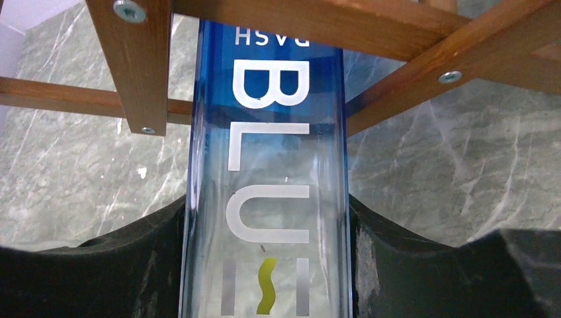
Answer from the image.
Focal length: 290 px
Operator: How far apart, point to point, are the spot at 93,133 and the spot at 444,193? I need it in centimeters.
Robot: 36.4 cm
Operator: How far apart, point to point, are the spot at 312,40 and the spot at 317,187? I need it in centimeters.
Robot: 4.9 cm
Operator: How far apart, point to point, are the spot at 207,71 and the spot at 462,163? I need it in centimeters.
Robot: 15.3 cm
